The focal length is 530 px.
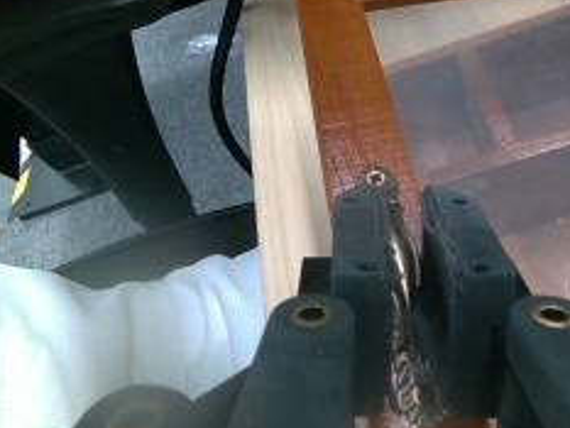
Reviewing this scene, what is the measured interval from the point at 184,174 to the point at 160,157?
90.1 centimetres

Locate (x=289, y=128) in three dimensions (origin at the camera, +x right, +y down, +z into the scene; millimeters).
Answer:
(4, -51, 314)

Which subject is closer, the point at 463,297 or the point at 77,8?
the point at 463,297

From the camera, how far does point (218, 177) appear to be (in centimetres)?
132.8

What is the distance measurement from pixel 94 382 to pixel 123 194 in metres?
0.24

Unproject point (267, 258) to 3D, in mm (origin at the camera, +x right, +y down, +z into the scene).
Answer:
(-7, 22, 268)

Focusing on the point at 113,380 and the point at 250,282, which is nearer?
the point at 113,380

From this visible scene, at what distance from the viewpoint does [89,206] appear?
1476mm

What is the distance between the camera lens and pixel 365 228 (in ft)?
0.30

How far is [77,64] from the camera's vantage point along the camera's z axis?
0.39 metres

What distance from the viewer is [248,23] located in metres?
0.39

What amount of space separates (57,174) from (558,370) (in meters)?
1.65

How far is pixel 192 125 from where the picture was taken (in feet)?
4.86

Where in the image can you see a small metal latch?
(399, 309)

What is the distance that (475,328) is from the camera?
0.255 ft

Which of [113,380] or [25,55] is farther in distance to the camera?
[25,55]

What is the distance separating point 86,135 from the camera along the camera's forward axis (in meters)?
0.45
